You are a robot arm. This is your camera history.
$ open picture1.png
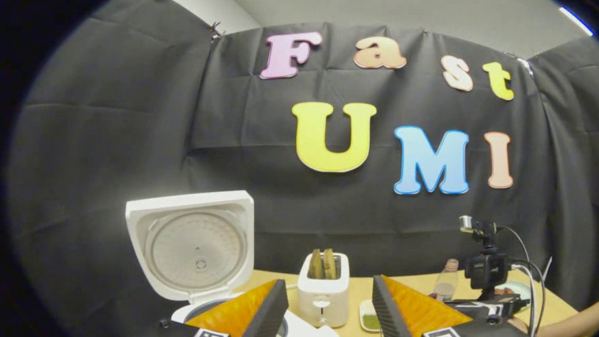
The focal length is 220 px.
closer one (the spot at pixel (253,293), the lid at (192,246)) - The spot at pixel (253,293).
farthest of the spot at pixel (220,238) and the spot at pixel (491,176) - The spot at pixel (491,176).
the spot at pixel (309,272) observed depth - 56.8 cm.
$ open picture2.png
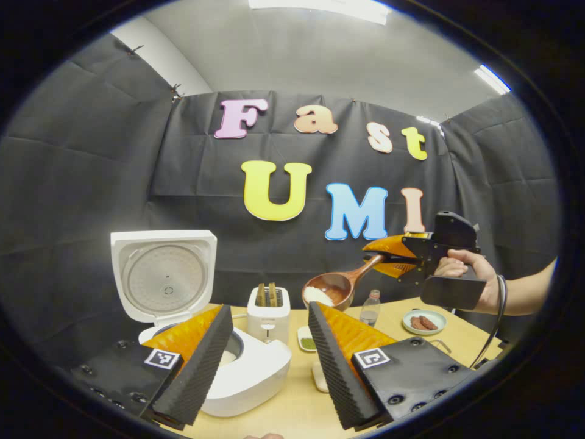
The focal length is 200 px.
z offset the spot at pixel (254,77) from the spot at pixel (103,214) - 140.4 cm.
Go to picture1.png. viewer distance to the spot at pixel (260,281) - 79.4 cm.
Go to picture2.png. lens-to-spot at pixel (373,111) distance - 109.8 cm.
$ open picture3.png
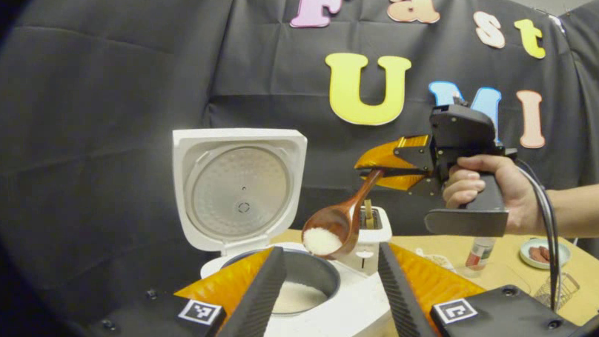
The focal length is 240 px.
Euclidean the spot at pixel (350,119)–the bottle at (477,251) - 71.9 cm.
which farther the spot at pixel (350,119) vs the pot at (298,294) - The spot at pixel (350,119).
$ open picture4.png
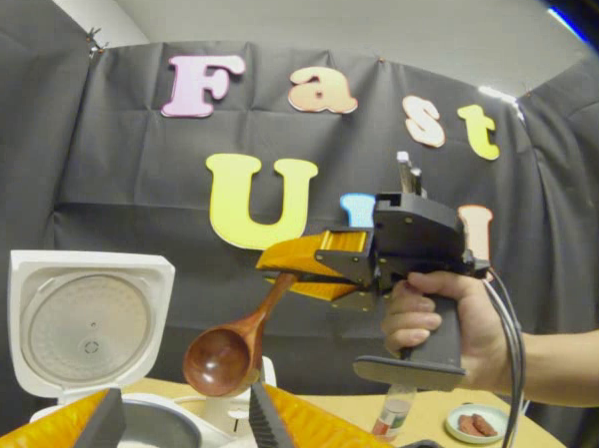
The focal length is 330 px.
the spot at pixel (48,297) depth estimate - 29.7 cm.
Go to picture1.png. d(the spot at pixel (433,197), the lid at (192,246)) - 91.7 cm.
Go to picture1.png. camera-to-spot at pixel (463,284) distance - 55.7 cm.
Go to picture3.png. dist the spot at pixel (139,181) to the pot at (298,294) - 67.4 cm.
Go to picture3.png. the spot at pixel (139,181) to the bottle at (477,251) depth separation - 24.0 cm.
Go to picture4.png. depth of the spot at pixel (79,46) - 90.7 cm.
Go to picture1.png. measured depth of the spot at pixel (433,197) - 81.4 cm.
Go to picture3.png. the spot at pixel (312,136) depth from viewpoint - 96.3 cm.
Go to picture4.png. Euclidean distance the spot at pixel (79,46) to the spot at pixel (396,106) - 132.2 cm.
